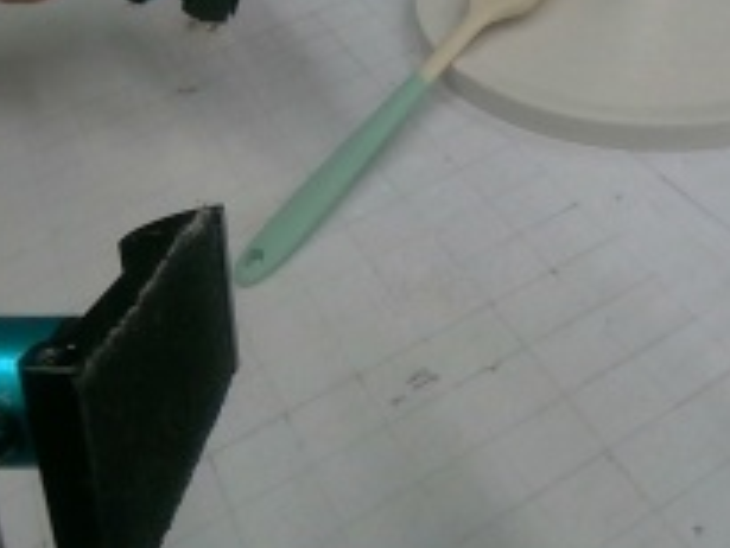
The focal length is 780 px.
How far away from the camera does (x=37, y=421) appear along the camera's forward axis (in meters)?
0.071

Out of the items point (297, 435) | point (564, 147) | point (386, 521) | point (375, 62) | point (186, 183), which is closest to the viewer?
point (386, 521)

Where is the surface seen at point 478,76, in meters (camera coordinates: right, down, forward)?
(0.045, -0.078, 0.299)

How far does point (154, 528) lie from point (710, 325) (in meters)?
0.186

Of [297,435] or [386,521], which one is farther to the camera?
[297,435]

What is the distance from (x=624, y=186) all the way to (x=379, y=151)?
9.1cm

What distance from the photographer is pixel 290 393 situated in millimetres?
236

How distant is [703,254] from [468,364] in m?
0.084

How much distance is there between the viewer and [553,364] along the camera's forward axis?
224mm

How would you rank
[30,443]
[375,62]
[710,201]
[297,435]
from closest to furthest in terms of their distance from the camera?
[30,443], [297,435], [710,201], [375,62]

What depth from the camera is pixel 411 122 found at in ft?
1.001

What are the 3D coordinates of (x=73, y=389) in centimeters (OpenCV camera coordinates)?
(-2.5, 1.0, 6.9)

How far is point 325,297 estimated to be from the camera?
25.7cm

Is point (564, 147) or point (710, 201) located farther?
point (564, 147)

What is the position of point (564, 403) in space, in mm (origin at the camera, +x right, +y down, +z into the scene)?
(56, 36, 216)

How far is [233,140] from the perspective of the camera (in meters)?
0.319

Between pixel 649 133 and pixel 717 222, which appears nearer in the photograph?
pixel 717 222

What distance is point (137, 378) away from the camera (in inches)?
3.14

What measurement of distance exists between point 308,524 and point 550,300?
0.319ft

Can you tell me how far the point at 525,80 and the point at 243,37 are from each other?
0.482 feet

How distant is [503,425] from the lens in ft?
0.708

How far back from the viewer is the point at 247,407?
236 millimetres
